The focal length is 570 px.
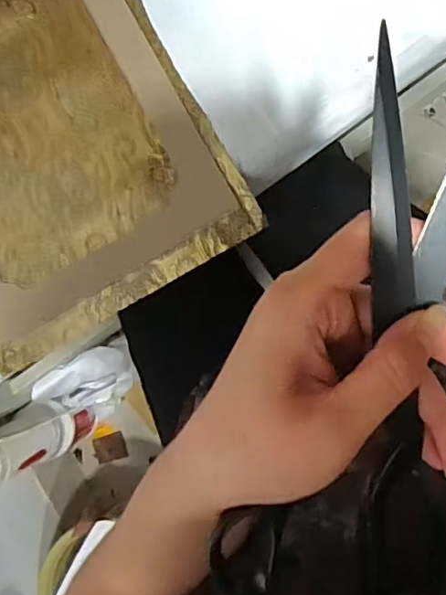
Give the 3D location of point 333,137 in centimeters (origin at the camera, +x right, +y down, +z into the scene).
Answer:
(7.8, -11.3, 37.5)

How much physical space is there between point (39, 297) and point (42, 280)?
0.012m

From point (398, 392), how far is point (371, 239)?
2.18 inches

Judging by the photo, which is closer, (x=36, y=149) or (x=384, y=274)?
(x=384, y=274)

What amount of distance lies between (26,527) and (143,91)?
89.8cm

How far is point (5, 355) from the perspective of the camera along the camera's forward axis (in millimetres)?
439

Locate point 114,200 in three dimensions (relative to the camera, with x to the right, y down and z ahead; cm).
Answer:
(-7.1, -7.1, 40.0)

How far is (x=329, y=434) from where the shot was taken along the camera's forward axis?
199mm

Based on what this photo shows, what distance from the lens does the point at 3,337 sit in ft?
1.421

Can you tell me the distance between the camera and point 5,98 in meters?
0.413

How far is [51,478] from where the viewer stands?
1.190 metres

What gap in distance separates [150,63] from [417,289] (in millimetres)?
261

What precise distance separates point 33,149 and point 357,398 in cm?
31.4

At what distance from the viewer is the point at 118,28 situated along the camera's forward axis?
1.254 ft

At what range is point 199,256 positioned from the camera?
392mm

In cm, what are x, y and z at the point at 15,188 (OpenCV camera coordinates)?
(-14.1, -8.1, 41.6)

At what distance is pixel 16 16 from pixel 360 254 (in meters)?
0.330

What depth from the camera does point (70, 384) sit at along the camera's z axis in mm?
1094

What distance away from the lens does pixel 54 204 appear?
0.412 metres
